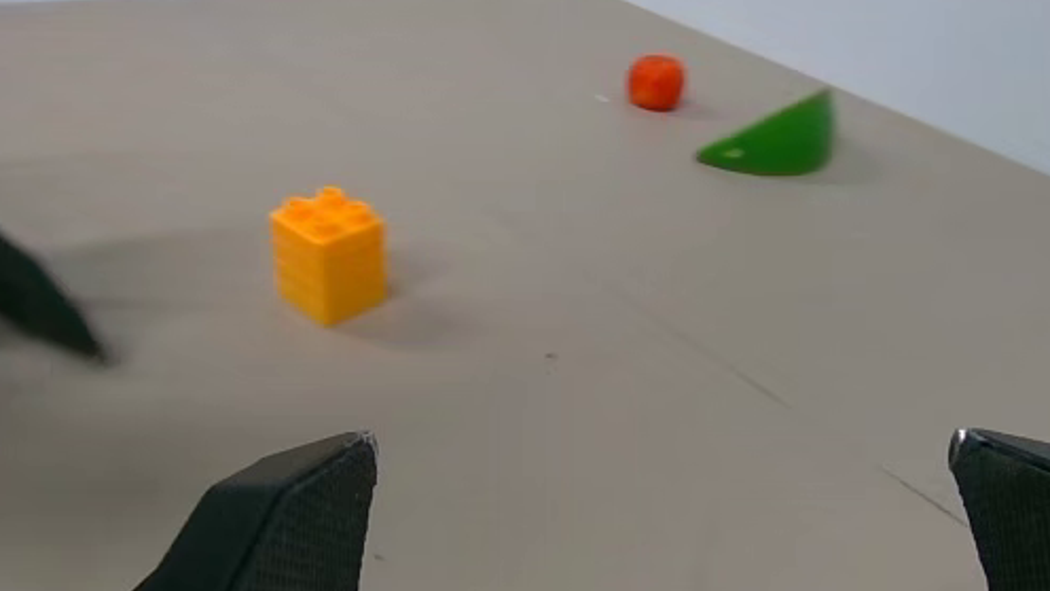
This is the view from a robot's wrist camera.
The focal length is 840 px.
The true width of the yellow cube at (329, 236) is 4 centimetres.
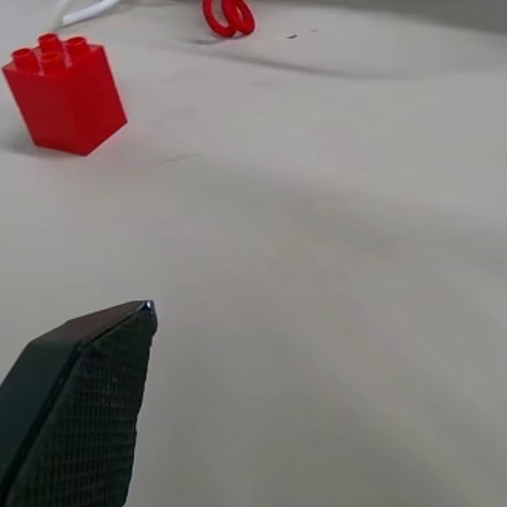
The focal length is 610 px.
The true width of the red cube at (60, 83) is 4 centimetres.
